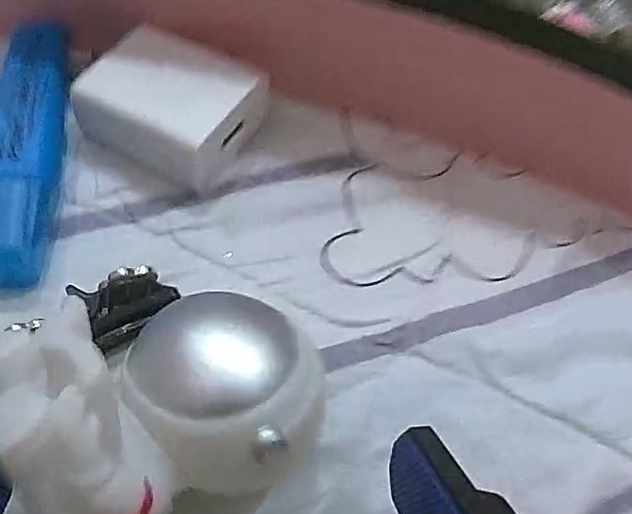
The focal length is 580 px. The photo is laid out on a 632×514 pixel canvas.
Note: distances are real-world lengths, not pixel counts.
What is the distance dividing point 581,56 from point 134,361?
145mm

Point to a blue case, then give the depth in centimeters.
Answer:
(21, 147), 15.3 centimeters

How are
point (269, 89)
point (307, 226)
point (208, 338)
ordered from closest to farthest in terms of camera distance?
point (208, 338), point (307, 226), point (269, 89)

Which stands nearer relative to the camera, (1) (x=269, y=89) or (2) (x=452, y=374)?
(2) (x=452, y=374)

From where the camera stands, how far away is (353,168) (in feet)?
0.592

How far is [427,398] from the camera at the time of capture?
0.145 meters

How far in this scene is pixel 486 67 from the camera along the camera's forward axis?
0.164 meters

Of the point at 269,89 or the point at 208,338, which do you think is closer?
the point at 208,338

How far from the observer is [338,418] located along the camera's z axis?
0.458 feet

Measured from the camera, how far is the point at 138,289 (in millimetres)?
143

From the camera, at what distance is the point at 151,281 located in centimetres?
14.5

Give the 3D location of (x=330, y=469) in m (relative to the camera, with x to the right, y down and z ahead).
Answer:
(0.005, 0.050, 0.133)

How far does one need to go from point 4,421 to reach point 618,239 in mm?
187

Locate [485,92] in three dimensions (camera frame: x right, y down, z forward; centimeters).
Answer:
(5.4, -5.0, 17.1)

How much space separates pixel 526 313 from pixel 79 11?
175 mm

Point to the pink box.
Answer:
(305, 52)

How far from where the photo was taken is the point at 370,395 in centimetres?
14.4

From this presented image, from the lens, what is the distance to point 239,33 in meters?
0.175

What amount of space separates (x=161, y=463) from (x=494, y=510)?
2.36 inches

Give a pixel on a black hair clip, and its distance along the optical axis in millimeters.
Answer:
(115, 298), 140 millimeters

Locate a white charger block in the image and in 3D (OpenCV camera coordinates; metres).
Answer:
(172, 109), at (-0.040, -0.043, 0.160)

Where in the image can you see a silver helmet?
(182, 421)
